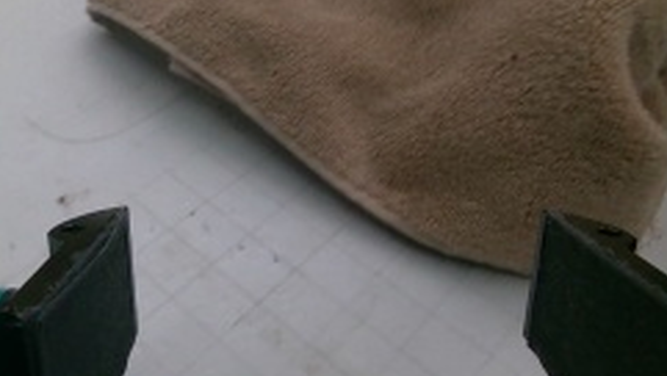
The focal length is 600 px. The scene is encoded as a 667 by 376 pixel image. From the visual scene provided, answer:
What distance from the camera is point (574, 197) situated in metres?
0.22

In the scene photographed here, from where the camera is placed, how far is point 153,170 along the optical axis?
247 mm

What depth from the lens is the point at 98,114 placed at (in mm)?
266

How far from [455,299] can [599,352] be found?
13.3 centimetres

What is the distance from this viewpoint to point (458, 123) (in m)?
0.23

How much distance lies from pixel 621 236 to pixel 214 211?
166mm

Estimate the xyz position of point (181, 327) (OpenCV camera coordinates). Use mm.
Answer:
(-52, 48, 199)

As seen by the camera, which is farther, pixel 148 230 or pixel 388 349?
pixel 148 230

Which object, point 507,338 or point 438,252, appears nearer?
point 507,338

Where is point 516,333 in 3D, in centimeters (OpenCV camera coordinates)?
(6.3, 5.1, 21.5)

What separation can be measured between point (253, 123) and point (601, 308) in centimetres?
20.5

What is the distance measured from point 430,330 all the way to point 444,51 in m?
0.11

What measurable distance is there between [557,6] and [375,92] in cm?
7.3

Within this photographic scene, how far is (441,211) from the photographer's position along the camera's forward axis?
23.3cm

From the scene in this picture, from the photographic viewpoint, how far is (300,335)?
0.666 feet

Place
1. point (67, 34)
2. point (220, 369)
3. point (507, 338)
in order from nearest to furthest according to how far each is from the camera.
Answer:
point (220, 369)
point (507, 338)
point (67, 34)

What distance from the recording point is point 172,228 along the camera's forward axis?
0.23 m

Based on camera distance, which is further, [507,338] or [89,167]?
[89,167]

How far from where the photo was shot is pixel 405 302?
0.715 ft

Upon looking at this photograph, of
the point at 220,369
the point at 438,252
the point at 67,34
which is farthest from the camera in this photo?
the point at 67,34

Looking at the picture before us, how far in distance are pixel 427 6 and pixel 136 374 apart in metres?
0.19

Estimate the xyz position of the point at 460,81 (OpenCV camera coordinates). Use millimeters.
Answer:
(47, -40, 232)

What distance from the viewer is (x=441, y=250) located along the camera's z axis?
23.2 cm
